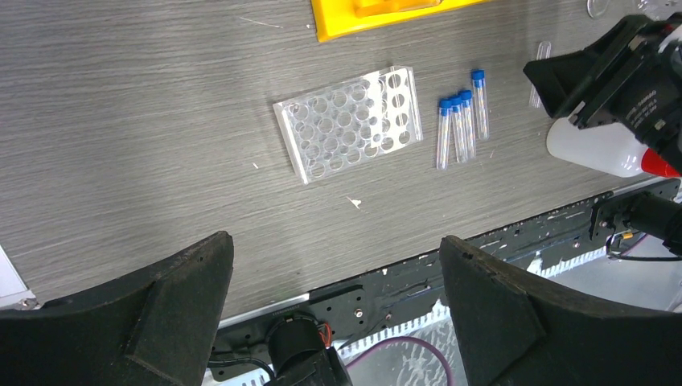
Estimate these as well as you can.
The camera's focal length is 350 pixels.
<question>On a mirror-reversed display of this view, which side of the lid near (657, 170) would the blue-capped tube near (479, 74) show up on, right or left?</question>
<answer>Right.</answer>
<question>To push the white squeeze bottle near (602, 148) toward the blue-capped tube near (479, 74), should I put my hand on the left or right side of the white squeeze bottle near (602, 148), as seen from the camera?</question>
<answer>Right.</answer>
<question>If this photo were flipped left-to-right, on which side would the white squeeze bottle near (602, 148) appear, right or left?</question>
<answer>Left.</answer>
<question>If the photo were mistakenly rotated 180 degrees and then flipped top-to-bottom, which side of centre would the lid near (657, 170) be on, left or right?</question>
<answer>Left.</answer>
